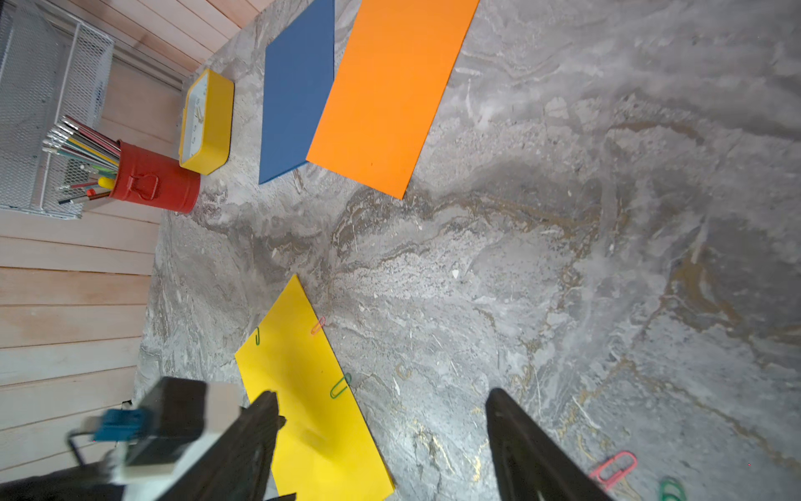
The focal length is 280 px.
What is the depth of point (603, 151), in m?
0.168
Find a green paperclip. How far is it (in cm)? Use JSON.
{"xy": [346, 378], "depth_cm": 26.6}
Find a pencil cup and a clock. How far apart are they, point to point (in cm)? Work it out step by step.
Pencil cup: pixel (154, 183), depth ≈ 47.9 cm
Clock: pixel (204, 148), depth ≈ 44.7 cm
Offset in the image plane ≈ 11.5 cm
Depth offset = 47.9 - 44.7 = 3.2 cm
Total distance = sqrt(offset in the image plane^2 + depth offset^2) = sqrt(11.5^2 + 3.2^2) = 11.9 cm
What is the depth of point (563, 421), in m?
0.164
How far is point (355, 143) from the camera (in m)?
0.295
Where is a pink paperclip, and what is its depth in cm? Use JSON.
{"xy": [607, 484], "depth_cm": 14.9}
